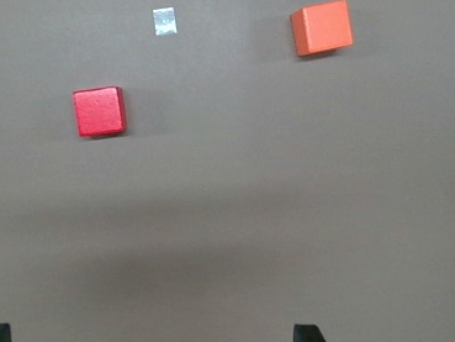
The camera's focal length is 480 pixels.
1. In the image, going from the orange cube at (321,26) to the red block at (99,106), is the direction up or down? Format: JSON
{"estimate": "down"}
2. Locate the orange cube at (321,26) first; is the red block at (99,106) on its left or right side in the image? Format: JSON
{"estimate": "left"}
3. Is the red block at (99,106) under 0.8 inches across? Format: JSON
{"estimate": false}
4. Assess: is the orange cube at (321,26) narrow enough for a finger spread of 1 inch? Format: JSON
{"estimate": false}
